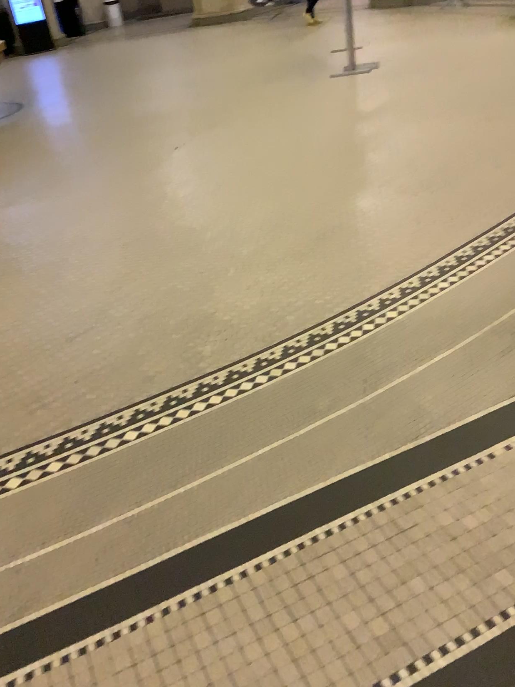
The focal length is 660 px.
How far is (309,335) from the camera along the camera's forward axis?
8.35 feet

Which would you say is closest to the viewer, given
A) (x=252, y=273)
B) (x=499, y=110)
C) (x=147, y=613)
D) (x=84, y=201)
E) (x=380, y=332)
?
(x=147, y=613)

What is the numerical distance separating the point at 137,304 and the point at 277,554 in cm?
163

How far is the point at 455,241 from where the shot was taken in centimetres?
308

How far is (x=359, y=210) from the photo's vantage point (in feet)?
11.8

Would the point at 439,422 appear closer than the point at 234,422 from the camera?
Yes

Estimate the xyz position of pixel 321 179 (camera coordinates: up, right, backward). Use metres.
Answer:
(1.04, 0.41, -4.16)

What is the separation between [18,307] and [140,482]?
1.57 metres

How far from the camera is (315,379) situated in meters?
2.30

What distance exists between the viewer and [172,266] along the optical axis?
333 centimetres

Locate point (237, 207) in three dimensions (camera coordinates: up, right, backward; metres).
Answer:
(0.81, -0.12, -3.95)

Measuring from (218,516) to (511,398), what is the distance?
3.18 ft

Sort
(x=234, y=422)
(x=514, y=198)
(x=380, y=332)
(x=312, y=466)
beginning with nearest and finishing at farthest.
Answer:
(x=312, y=466), (x=234, y=422), (x=380, y=332), (x=514, y=198)

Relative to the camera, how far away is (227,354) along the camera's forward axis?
99.3 inches

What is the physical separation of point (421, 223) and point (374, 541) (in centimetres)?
209

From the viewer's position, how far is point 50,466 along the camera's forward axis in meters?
2.11

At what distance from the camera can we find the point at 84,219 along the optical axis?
4.19 meters

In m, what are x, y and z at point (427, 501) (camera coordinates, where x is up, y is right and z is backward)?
(-0.41, 0.45, -1.74)

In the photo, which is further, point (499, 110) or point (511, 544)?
point (499, 110)

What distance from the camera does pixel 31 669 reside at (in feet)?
4.88

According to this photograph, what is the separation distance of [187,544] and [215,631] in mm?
276

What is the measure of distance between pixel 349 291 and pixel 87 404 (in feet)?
3.84

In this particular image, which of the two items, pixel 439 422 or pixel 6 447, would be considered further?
pixel 6 447
